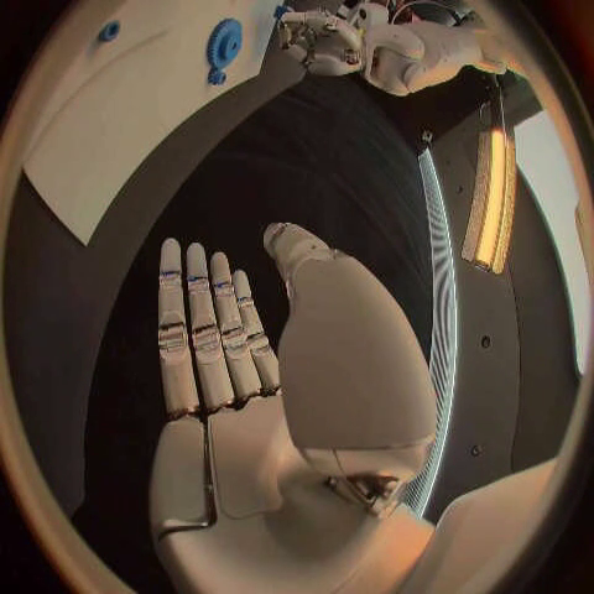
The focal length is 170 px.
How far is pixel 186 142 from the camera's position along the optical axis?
0.193 metres

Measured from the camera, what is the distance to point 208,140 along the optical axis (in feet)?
0.827

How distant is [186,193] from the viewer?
261 millimetres

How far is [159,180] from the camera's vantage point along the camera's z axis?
0.181m
